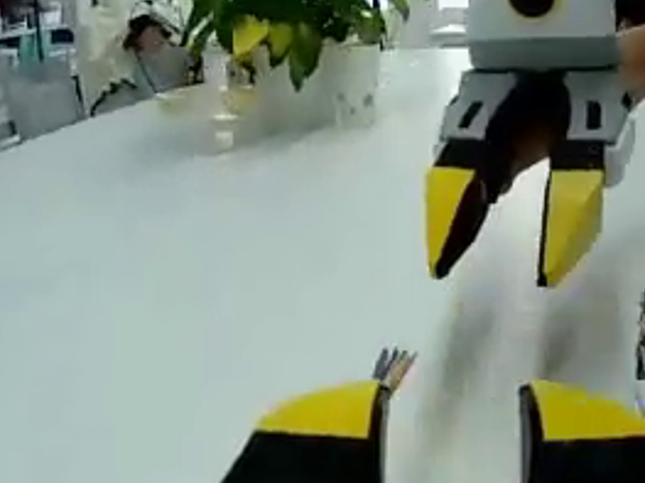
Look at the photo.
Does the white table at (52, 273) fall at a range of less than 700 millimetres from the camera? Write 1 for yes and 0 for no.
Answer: 1
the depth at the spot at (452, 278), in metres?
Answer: The spot at (452, 278) lies at roughly 0.316 metres from the camera.
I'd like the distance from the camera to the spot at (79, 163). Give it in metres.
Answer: Seen from the camera, the spot at (79, 163) lies at a depth of 0.726 metres.
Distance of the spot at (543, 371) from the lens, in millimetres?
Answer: In this image, the depth of the spot at (543, 371) is roughly 222 millimetres.
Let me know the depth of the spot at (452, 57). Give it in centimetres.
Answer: Along the camera's viewing axis, the spot at (452, 57) is 139.6 centimetres out.
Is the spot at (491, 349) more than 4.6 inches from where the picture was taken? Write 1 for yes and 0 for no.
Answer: 1
